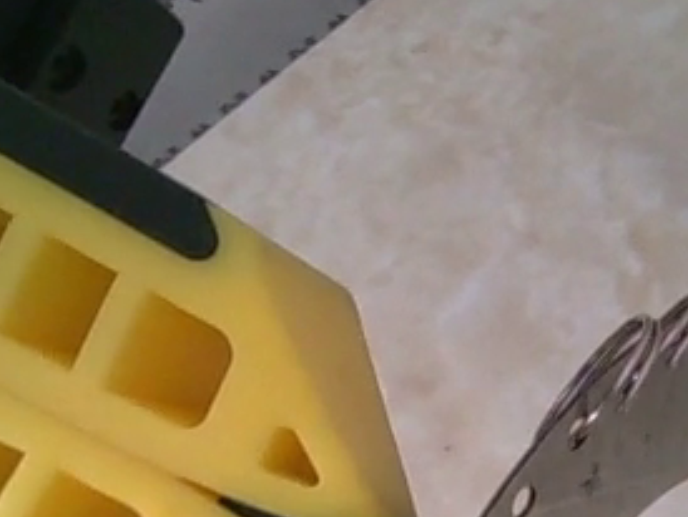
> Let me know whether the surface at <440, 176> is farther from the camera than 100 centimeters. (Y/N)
N.
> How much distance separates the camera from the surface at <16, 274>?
9.8 centimeters.
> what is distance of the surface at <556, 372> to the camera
39.4 centimeters.
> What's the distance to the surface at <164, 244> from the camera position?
9.7 centimeters.
